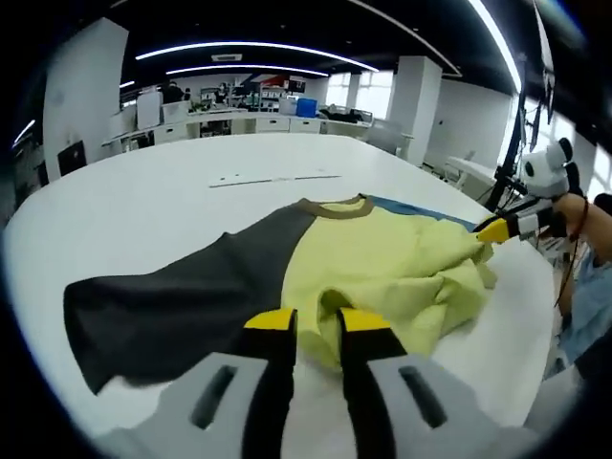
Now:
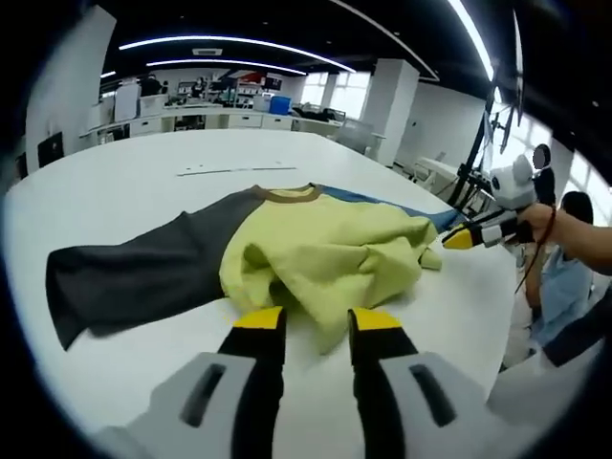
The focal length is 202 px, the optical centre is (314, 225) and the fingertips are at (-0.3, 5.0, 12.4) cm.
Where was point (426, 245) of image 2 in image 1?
[484, 262]
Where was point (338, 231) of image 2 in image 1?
[401, 253]
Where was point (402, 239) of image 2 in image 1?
[468, 261]
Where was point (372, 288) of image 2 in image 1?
[444, 319]
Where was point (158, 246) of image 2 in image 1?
[198, 275]
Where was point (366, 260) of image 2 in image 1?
[442, 290]
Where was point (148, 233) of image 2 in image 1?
[185, 259]
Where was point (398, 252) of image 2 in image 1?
[468, 278]
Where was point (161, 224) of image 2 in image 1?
[199, 248]
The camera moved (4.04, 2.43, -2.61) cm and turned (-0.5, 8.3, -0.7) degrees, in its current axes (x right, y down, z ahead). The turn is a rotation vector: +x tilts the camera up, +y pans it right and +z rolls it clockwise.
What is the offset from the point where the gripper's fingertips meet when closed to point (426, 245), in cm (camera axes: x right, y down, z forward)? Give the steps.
Same point in image 1: (484, 262)
Lens distortion: too large to triangulate
Depth by eye ≈ 26.5 cm
Right of the camera ≈ 16.6 cm
Down from the camera ≈ 2.9 cm
From the fingertips = (right, down, depth) - fingertips = (16.6, 2.9, 26.5) - (-0.3, 5.0, 12.4) = (16.9, -2.1, 14.1) cm
Would the fingertips close on that exact spot? no
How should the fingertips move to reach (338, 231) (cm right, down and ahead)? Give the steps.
Same point in image 1: (401, 253)
Lens distortion: too large to triangulate
Depth by eye ≈ 20.6 cm
Right of the camera = (x - centre x) · depth / focal length = (338 - 314) · 20.6 / 202 = 2.4 cm
Down from the camera = (y - centre y) · depth / focal length = (231 - 225) · 20.6 / 202 = 0.6 cm
From the fingertips = (right, down, depth) - fingertips = (2.4, 0.6, 20.6) - (-0.3, 5.0, 12.4) = (2.7, -4.4, 8.2) cm
Would the fingertips close on that exact spot? no
